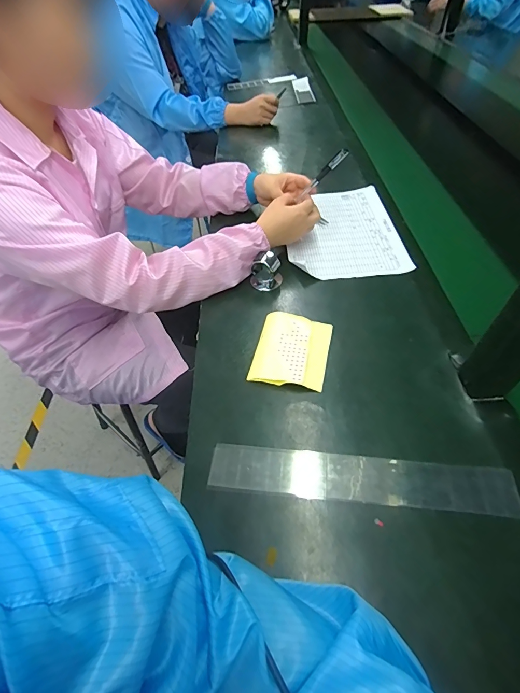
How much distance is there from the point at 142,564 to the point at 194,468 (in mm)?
207

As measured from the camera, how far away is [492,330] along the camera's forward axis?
0.399 m

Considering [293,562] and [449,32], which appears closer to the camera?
[293,562]

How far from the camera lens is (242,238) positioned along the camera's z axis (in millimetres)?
586

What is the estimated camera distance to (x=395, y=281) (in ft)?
1.955

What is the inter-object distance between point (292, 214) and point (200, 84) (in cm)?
120.0

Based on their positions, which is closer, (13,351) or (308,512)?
(308,512)

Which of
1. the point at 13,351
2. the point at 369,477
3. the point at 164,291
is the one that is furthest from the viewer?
the point at 13,351

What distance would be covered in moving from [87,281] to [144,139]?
1001 mm

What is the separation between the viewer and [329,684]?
0.234 meters

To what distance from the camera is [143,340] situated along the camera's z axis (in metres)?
0.742

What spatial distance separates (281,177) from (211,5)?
1130mm

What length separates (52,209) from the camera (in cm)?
50.1

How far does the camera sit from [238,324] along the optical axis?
554 mm

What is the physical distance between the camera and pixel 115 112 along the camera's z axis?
1.224 meters

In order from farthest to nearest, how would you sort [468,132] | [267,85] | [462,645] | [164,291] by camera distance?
[468,132], [267,85], [164,291], [462,645]

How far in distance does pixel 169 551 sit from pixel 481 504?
32.5 cm

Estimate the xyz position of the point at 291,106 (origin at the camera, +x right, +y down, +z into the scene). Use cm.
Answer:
(11.0, -83.5, 125.5)

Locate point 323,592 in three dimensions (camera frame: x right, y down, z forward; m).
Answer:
(0.054, 0.210, 0.304)

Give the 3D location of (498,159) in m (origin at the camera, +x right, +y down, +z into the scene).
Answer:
(1.087, -0.853, 1.668)

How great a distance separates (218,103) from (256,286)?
834 mm

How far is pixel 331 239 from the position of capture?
2.275 feet

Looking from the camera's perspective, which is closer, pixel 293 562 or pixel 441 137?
pixel 293 562
